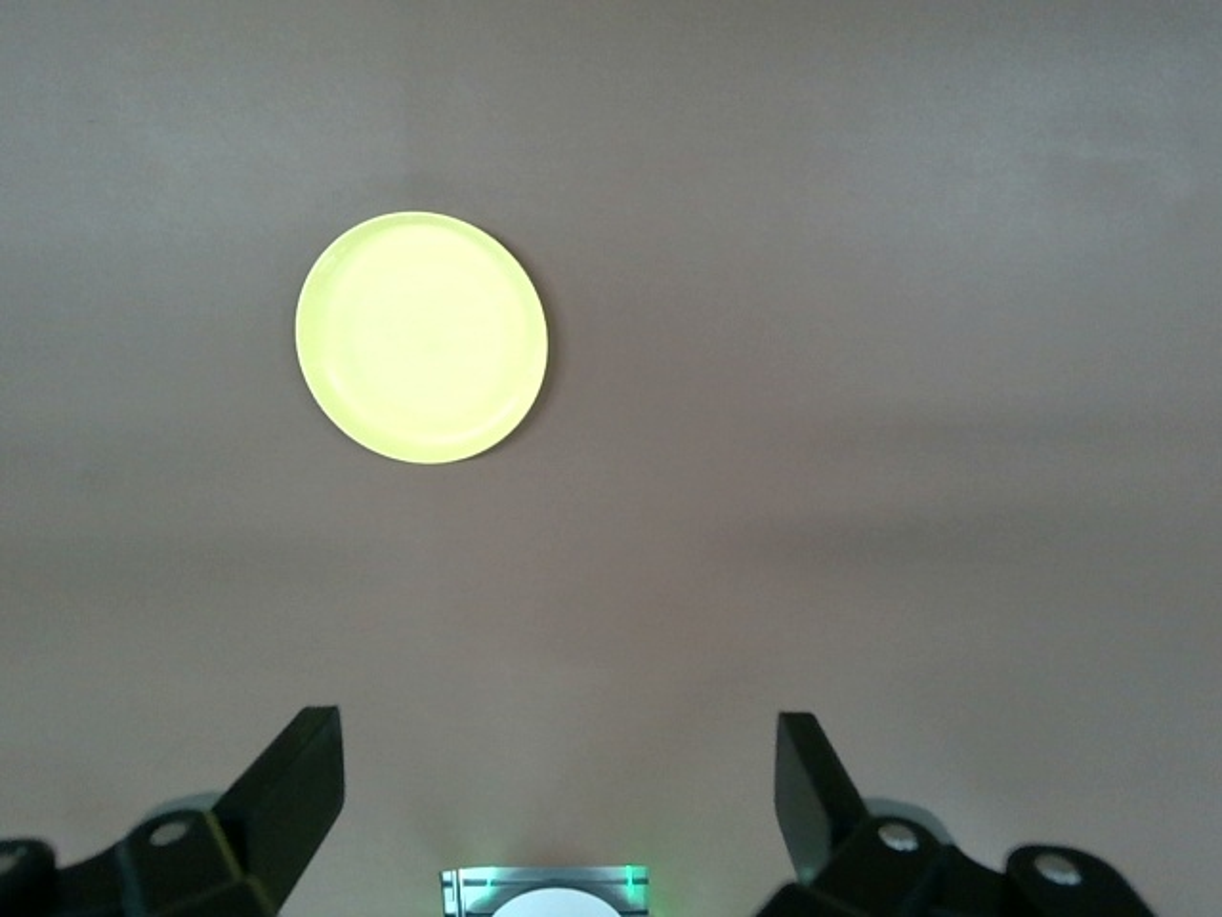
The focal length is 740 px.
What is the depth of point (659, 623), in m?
0.63
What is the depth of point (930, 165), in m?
0.54
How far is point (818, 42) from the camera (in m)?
0.51
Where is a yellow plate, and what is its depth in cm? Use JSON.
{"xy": [422, 335], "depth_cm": 55.8}
